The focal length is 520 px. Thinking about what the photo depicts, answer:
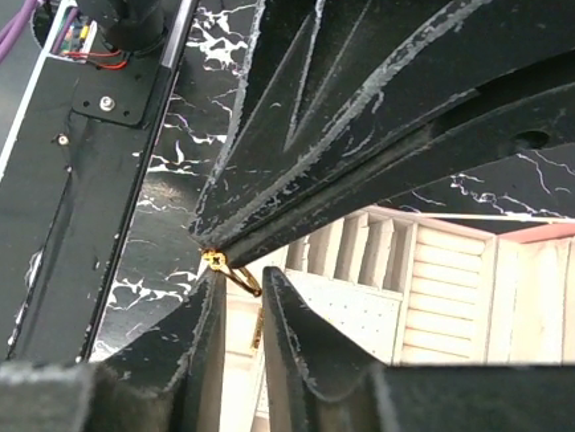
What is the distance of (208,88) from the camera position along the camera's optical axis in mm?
512

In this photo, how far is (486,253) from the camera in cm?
43.2

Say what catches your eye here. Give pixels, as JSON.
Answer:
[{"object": "small hanging bar", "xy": [235, 272]}]

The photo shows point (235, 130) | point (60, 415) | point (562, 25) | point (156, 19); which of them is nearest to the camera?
point (60, 415)

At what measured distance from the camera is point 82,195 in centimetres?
46.8

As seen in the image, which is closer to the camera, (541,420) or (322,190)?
(541,420)

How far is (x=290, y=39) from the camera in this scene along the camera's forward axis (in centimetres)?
13.7

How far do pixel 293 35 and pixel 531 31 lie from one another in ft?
0.217

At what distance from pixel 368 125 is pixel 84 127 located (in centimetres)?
43.7

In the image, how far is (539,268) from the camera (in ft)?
1.317

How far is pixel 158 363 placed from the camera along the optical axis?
78 millimetres

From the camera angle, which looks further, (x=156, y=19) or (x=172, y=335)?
(x=156, y=19)

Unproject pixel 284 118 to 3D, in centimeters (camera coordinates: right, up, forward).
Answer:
(-0.1, 2.4, 12.7)

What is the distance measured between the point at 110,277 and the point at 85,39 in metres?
0.243

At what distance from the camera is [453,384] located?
0.113 ft

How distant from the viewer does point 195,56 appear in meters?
0.518

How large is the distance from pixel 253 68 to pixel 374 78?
0.045 meters

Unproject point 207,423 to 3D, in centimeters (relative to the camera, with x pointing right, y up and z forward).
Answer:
(-1.3, -3.4, 8.6)
